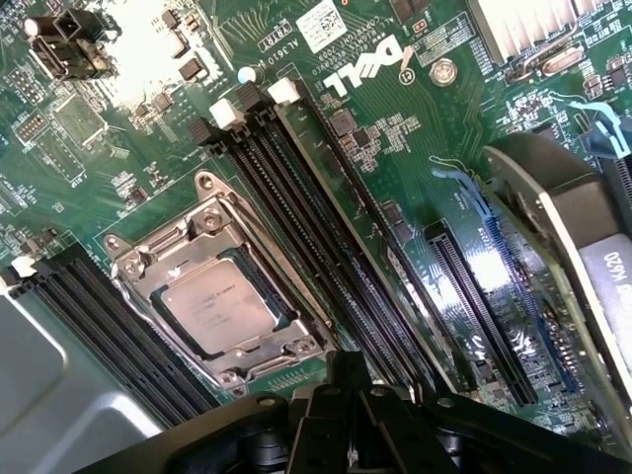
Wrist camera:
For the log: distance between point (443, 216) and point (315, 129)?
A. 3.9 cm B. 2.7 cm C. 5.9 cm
C
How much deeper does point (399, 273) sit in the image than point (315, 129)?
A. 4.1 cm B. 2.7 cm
B
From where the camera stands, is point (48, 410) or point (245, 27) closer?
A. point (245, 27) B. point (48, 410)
A
